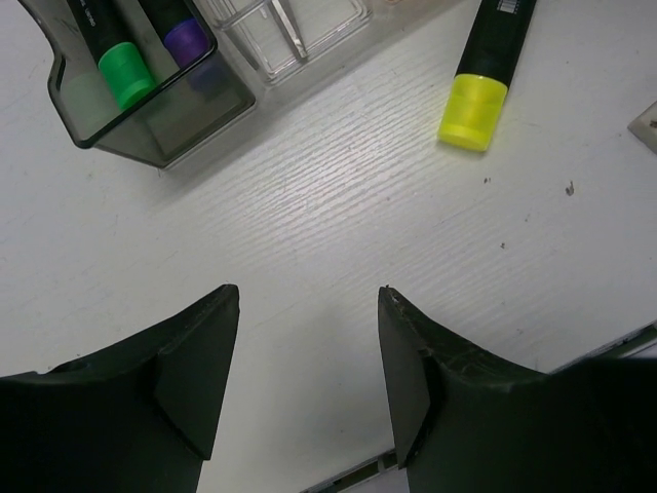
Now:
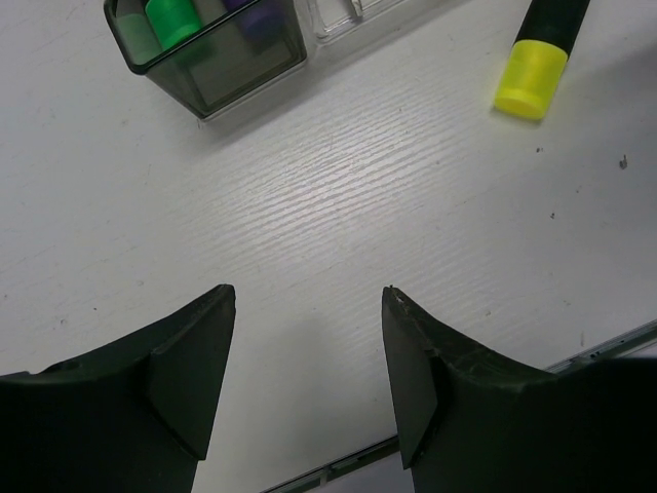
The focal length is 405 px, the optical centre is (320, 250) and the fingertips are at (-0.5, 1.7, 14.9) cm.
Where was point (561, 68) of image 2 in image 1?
[502, 100]
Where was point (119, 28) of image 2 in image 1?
[63, 102]
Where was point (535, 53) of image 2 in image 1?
[474, 88]
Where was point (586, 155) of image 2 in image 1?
[533, 183]
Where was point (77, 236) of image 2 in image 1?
[56, 287]
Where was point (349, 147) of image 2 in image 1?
[302, 188]
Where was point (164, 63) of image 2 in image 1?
[115, 127]
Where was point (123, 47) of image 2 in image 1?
[68, 123]
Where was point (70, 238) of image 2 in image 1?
[50, 289]
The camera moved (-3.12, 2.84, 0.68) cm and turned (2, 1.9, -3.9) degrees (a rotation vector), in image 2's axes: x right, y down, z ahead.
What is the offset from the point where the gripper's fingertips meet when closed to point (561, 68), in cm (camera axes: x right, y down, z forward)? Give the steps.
In image 1: (502, 100)
Lens distortion: small
Corrected for the turn = (502, 100) rotated by (-2, -1.9, 3.9) degrees = (493, 130)
Shift in x = 493 - 561 = -68 px
Pixels from centre = 493 - 320 = 173 px
Depth = (focal length · move right - pixels from centre · move ahead) / shift = (405 · (-3.12) - 173 · 0.68) / (-68) = (-1263.6 - 117.64) / (-68) = -1381.24 / (-68) = 20.3 cm
Right of the camera ≈ 12.3 cm
Down from the camera ≈ -9.2 cm
From the fingertips = (right, down, depth) - fingertips = (12.3, -9.2, 20.3) - (-0.5, 1.7, 14.9) = (12.8, -10.9, 5.4) cm
Between the fingers? no
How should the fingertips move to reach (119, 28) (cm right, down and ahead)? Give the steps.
In image 1: (63, 102)
Lens distortion: small
Corrected for the turn = (63, 102) rotated by (-2, -1.9, 3.9) degrees = (58, 97)
Shift in y = 97 - 28 = 69 px
Pixels from centre = 97 - 250 = -153 px
Depth = (focal length · move down - pixels from centre · move ahead) / shift = (405 · 2.84 - (-153) · 0.68) / 69 = (1150.2 - (-104.04)) / 69 = 1254.24 / 69 = 18.2 cm
Right of the camera ≈ -9.2 cm
Down from the camera ≈ -10.2 cm
From the fingertips = (right, down, depth) - fingertips = (-9.2, -10.2, 18.2) - (-0.5, 1.7, 14.9) = (-8.7, -11.9, 3.3) cm
Between the fingers? no
